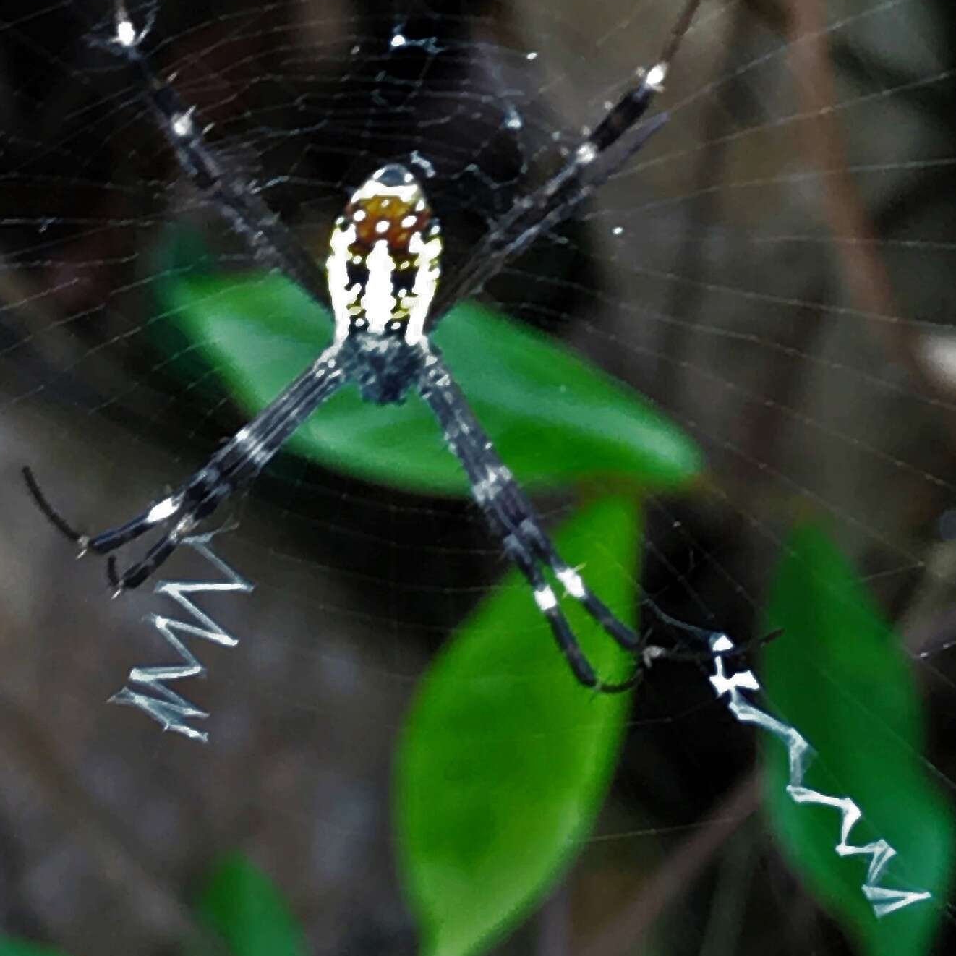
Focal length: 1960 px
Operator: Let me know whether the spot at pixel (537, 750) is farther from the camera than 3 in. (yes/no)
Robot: yes
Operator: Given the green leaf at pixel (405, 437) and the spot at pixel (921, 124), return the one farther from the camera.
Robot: spot at pixel (921, 124)
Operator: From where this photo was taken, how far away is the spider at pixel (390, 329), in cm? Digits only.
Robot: 14.9
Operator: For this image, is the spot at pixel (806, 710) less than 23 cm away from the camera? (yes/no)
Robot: yes
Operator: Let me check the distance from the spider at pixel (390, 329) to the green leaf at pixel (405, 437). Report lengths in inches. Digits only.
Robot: 0.4
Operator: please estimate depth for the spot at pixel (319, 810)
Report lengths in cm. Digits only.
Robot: 18.0
